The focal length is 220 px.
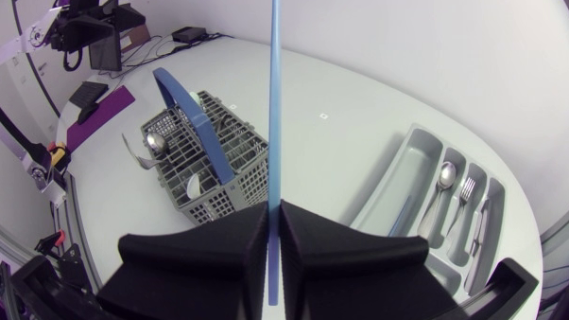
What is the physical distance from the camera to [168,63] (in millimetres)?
798

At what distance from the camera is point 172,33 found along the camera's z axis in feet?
3.246

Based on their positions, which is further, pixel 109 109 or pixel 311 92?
pixel 109 109

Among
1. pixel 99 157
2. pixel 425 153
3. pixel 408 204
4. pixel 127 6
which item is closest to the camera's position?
pixel 127 6

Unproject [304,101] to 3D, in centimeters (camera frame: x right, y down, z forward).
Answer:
(5.3, -15.0, 54.2)

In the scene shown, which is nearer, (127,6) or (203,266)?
(203,266)

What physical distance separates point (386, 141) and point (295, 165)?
0.215 meters

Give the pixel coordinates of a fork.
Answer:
[468,187]

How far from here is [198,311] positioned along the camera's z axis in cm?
3.2

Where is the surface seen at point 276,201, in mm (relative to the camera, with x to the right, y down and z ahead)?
(-4, 18, 95)

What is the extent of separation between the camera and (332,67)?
0.660 metres

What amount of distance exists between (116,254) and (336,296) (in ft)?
1.464

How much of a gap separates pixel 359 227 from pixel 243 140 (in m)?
0.227

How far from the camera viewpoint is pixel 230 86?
613 mm

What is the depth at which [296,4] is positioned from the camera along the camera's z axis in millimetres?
605

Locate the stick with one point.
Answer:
[273,102]

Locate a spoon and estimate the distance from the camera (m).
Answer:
(447, 174), 0.347 m

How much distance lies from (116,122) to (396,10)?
92.7 cm

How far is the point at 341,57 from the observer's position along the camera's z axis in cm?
65.3

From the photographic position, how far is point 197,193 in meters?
0.243
